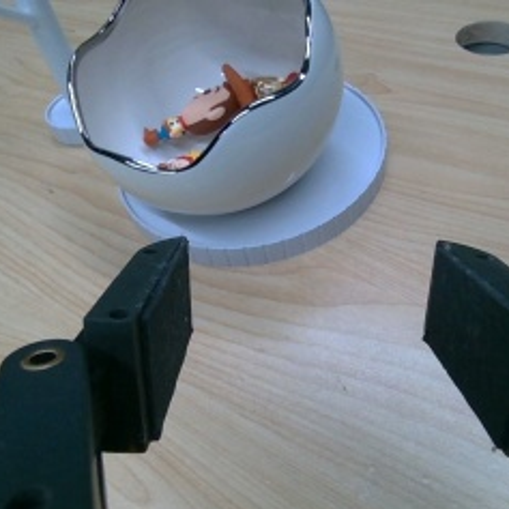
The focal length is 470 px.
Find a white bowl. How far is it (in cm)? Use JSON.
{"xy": [157, 52], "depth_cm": 27.4}
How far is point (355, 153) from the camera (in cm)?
27.4
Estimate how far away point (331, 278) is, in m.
0.239
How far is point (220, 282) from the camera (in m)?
0.248
